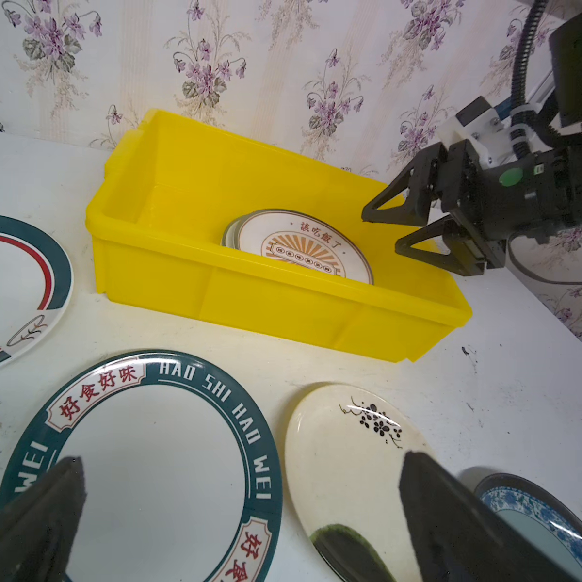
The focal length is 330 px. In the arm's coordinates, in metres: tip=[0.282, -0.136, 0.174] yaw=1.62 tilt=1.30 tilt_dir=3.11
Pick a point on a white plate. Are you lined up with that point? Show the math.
White plate: at (282, 235)
Where the gripper would land if lowered straight down: (169, 577)
Offset right in the picture ~ 0.095 m
Offset up in the picture ~ 0.334 m
Picture right, in the arm's axes = (cos(yaw), sin(yaw)) = (cos(1.62), sin(1.62)) = (-0.049, 0.999)
Picture up, in the arm's axes = (-sin(yaw), cos(yaw)) = (-0.999, -0.049)
Move = offset right * picture right + offset up * picture up = 0.095 * (-0.049, 0.999) + 0.334 * (-0.999, -0.049) = (-0.338, 0.079) m
New position = tip + move = (0.282, -0.136) + (-0.338, 0.079) = (-0.056, -0.057) m
Length of the move = sqrt((-0.338)**2 + 0.079**2) = 0.347 m
Lined up (within 0.02 m)? 0.347 >= 0.02, so no
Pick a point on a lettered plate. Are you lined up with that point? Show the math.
Lettered plate: at (165, 429)
Where the gripper would land if lowered straight down: (169, 577)
Offset right in the picture ~ -0.016 m
Offset up in the picture ~ 0.082 m
Picture right, in the arm's axes = (cos(yaw), sin(yaw)) = (cos(1.62), sin(1.62)) = (-0.049, 0.999)
Picture up, in the arm's axes = (-sin(yaw), cos(yaw)) = (-0.999, -0.049)
Move = offset right * picture right + offset up * picture up = -0.016 * (-0.049, 0.999) + 0.082 * (-0.999, -0.049) = (-0.081, -0.020) m
New position = tip + move = (0.282, -0.136) + (-0.081, -0.020) = (0.201, -0.156) m
Length of the move = sqrt((-0.081)**2 + (-0.020)**2) = 0.083 m
Lined up (within 0.02 m)? 0.083 >= 0.02, so no
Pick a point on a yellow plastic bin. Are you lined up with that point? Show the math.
Yellow plastic bin: at (191, 176)
Where the gripper would land if lowered straight down: (169, 577)
Offset right in the picture ~ -0.039 m (measured in the arm's xy plane; from this camera angle, the point appears right of the landing spot)
Offset up in the picture ~ 0.406 m
Picture right, in the arm's axes = (cos(yaw), sin(yaw)) = (cos(1.62), sin(1.62)) = (-0.049, 0.999)
Picture up, in the arm's axes = (-sin(yaw), cos(yaw)) = (-0.999, -0.049)
Move = offset right * picture right + offset up * picture up = -0.039 * (-0.049, 0.999) + 0.406 * (-0.999, -0.049) = (-0.404, -0.059) m
New position = tip + move = (0.282, -0.136) + (-0.404, -0.059) = (-0.122, -0.195) m
Length of the move = sqrt((-0.404)**2 + (-0.059)**2) = 0.408 m
Lined up (within 0.02 m)? 0.408 >= 0.02, so no
